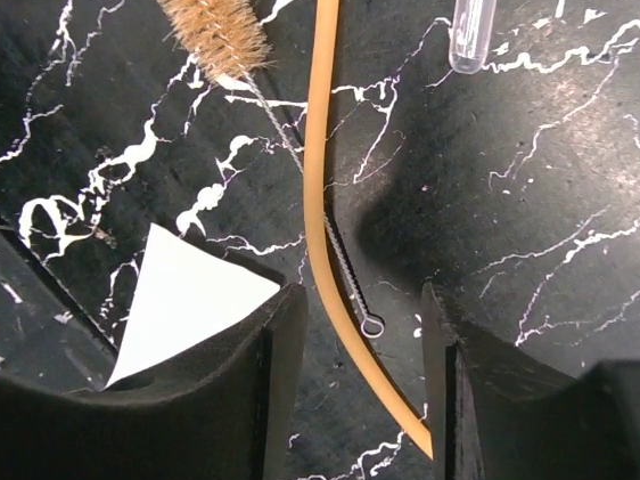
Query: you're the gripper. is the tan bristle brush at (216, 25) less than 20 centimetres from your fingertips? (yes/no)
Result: Yes
